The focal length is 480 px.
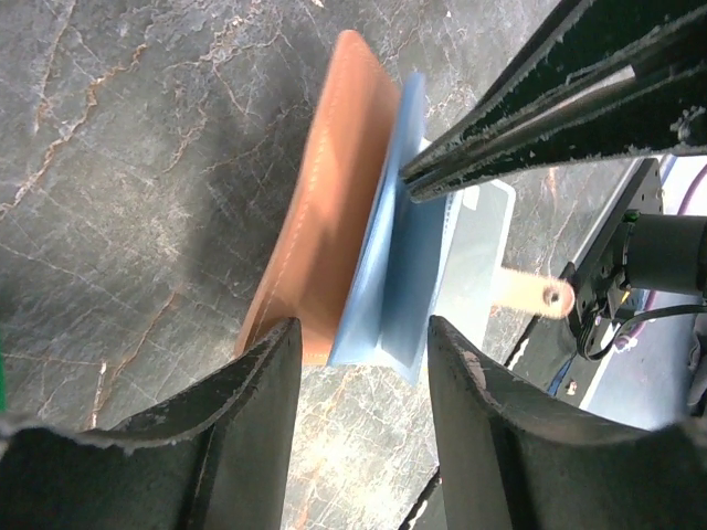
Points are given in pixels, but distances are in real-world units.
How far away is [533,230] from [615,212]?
0.13 metres

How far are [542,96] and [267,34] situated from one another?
0.320 ft

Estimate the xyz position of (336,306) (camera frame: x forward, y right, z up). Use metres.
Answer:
(0.161, -0.006, -0.014)

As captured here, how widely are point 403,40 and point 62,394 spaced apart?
0.596 feet

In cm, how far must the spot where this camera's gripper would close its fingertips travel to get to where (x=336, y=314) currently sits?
1.5

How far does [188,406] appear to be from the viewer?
0.08 meters

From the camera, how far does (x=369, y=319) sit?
0.504 feet

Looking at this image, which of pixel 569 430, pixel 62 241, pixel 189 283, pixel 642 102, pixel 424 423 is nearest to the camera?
pixel 569 430

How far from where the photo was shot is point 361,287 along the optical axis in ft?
0.47

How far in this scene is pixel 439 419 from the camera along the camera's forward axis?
0.12 metres

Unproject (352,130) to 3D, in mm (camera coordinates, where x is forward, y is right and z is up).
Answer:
(150, 0, 42)

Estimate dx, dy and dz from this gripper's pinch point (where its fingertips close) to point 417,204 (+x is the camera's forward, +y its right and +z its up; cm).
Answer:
(0.3, 1.7, 3.8)

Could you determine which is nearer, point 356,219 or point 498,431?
point 498,431

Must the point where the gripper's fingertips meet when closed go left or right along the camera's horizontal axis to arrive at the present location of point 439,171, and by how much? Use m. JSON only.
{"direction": "right", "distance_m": 0.022}

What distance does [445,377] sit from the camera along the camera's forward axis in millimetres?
108

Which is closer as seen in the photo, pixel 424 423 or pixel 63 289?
pixel 63 289

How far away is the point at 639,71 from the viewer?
95 millimetres

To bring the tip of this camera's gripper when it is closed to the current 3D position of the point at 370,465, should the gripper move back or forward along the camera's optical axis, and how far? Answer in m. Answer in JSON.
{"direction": "forward", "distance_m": 0.071}

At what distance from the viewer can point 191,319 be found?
154 mm

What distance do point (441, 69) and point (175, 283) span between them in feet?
0.51

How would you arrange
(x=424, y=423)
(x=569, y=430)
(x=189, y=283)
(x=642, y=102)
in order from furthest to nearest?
(x=424, y=423) → (x=189, y=283) → (x=642, y=102) → (x=569, y=430)

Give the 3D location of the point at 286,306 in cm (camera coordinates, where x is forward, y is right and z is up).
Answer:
(14.3, -2.0, -1.2)

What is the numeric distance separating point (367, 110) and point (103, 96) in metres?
0.08

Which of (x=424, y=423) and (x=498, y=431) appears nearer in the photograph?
(x=498, y=431)

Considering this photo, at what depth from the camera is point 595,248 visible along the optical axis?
0.36m

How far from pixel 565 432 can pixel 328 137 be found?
0.11 m

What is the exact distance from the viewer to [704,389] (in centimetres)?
61.5
